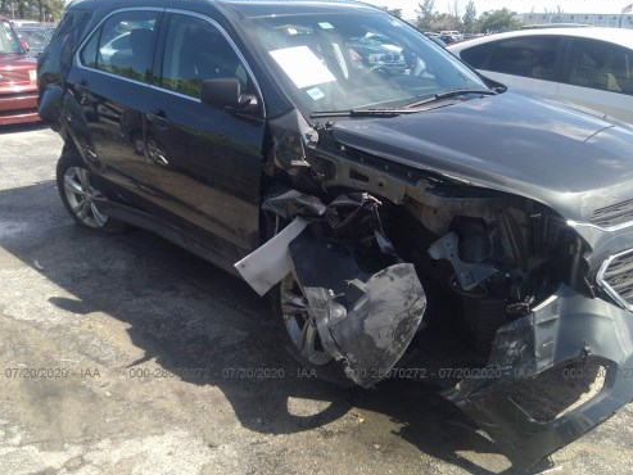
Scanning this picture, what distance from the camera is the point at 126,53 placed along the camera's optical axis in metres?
4.57

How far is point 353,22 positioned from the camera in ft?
13.4

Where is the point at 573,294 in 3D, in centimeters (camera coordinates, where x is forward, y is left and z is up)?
(249, -105, -23)

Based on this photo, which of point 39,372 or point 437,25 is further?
point 437,25

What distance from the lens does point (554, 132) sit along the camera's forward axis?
10.0ft

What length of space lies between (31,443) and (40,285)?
6.20 feet

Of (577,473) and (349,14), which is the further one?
(349,14)

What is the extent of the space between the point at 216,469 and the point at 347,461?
58 centimetres

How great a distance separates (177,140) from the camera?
13.0ft

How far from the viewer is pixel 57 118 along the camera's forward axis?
5365mm

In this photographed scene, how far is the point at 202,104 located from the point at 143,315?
1.45m

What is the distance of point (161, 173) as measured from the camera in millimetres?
4242

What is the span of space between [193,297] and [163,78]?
1509 millimetres

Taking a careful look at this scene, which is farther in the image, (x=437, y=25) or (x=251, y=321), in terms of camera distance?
(x=437, y=25)

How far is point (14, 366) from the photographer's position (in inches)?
143

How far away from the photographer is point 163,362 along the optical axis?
3.63 metres

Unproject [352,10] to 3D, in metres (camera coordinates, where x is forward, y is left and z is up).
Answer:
(4.24, -0.25, 1.57)

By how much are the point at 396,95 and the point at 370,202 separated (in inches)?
41.6

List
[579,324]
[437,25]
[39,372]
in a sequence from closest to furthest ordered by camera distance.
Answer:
[579,324] → [39,372] → [437,25]

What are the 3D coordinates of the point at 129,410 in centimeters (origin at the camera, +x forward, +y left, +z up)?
(322, 95, -88)

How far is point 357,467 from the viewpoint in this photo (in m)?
2.77

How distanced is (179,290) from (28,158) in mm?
5247

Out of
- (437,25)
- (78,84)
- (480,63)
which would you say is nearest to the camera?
(78,84)
